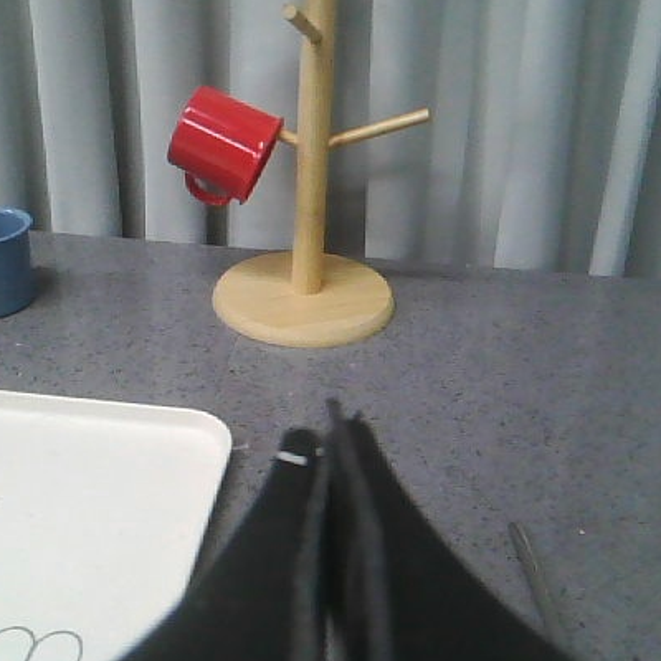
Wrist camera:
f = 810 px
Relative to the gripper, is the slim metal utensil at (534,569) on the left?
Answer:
nope
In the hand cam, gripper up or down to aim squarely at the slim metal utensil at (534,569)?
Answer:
down
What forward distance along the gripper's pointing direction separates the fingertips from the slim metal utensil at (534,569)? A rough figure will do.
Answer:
approx. 10 inches
